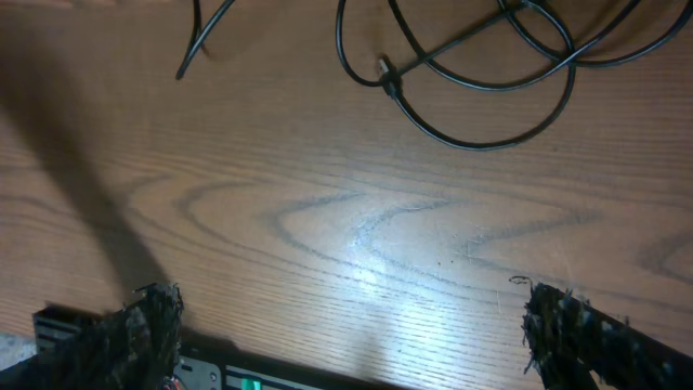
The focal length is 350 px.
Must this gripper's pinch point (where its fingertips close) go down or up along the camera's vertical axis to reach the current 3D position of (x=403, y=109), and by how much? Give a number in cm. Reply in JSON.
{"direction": "up", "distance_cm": 10.7}

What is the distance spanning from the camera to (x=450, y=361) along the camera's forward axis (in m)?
0.339

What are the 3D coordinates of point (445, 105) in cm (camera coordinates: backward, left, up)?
(-30.0, -8.8, 7.5)

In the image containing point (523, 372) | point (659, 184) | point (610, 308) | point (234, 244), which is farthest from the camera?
point (234, 244)

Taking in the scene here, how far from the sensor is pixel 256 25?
0.335 metres

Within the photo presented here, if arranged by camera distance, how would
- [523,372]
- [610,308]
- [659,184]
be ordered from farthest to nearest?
[523,372]
[610,308]
[659,184]

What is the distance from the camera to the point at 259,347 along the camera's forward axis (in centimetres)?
40.0

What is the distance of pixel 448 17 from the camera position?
28.8 cm

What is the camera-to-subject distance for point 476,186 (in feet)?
0.999

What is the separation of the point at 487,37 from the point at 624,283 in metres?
0.230

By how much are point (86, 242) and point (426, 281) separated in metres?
0.426

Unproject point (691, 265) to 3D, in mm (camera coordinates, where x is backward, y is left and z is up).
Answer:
(-270, -270, -56)

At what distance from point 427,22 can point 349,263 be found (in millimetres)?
230

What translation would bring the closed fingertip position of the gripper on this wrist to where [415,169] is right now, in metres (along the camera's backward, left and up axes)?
(-0.222, -0.065, 0.056)

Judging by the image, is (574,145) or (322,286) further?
(322,286)

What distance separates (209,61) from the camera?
0.355 metres

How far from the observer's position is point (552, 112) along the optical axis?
0.279m

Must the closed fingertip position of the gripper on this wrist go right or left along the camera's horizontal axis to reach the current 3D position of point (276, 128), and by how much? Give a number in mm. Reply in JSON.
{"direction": "left", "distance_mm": 65}

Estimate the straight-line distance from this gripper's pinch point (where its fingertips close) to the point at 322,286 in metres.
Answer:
0.277

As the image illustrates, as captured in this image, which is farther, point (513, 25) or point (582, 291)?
point (582, 291)

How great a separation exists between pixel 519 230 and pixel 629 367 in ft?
0.853

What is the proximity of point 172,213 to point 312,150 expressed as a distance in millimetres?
188

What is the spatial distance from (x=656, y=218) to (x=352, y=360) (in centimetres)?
29.8

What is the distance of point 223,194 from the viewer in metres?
0.378

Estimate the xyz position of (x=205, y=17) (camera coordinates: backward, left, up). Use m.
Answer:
(-0.348, 0.138, 0.175)

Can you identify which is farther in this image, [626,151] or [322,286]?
[322,286]

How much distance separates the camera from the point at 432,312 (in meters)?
0.335
